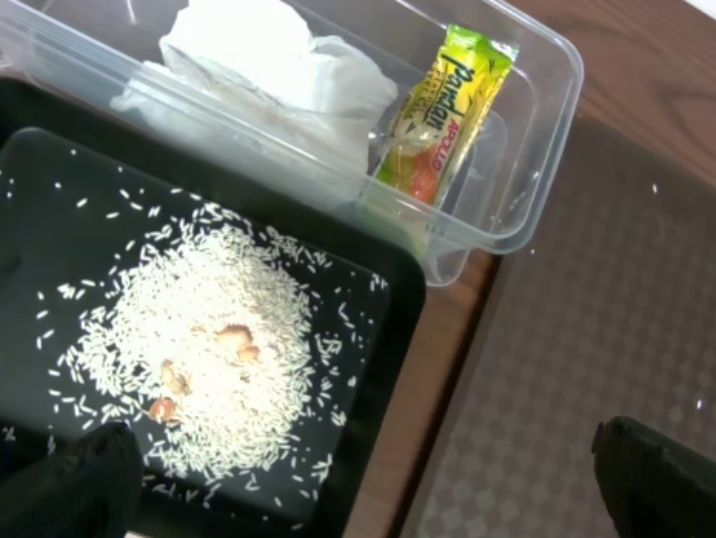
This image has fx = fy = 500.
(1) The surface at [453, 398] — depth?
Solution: 12.9in
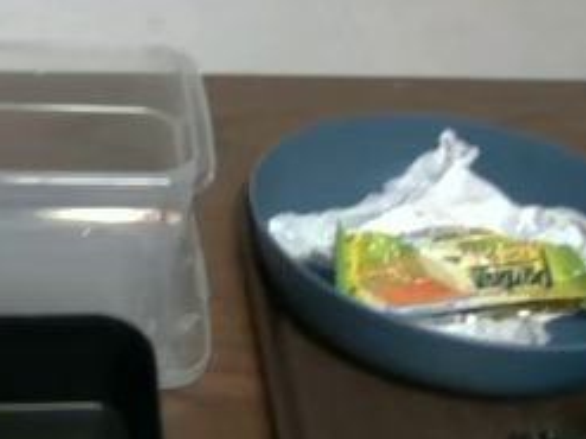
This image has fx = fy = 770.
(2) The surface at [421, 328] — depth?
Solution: 12.4in
